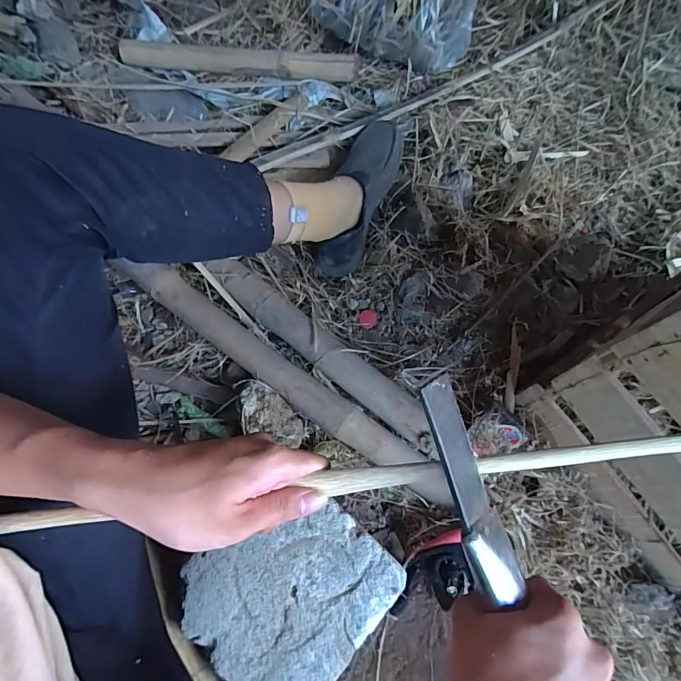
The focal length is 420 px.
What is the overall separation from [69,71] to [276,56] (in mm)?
378

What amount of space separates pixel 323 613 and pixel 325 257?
1.527 feet

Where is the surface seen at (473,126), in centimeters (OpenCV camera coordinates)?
(23.1, -36.9, 72.1)

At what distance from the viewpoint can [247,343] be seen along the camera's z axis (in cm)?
59.7

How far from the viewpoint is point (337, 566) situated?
448 mm

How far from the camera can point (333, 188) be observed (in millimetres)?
614

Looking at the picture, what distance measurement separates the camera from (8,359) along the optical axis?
334 millimetres

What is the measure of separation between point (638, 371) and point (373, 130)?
0.558 m

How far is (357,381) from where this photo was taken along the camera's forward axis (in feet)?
1.872

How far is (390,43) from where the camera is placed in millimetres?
760

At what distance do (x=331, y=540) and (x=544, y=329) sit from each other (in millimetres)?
445

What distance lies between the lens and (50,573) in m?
0.315

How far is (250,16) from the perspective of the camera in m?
0.828

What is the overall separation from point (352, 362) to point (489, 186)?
431 millimetres

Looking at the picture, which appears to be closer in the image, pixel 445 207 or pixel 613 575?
pixel 613 575

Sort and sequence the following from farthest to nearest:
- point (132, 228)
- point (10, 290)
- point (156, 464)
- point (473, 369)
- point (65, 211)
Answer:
point (473, 369)
point (132, 228)
point (65, 211)
point (10, 290)
point (156, 464)

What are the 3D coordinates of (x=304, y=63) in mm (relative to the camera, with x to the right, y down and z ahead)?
(-67, -511, 777)

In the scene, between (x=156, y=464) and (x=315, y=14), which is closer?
(x=156, y=464)

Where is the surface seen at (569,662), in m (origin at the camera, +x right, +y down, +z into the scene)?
(0.125, 0.175, 0.225)

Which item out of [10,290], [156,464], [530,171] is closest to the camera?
[156,464]

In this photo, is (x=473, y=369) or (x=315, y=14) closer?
(x=473, y=369)

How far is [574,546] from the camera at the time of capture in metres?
0.504

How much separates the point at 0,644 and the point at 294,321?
16.73 inches
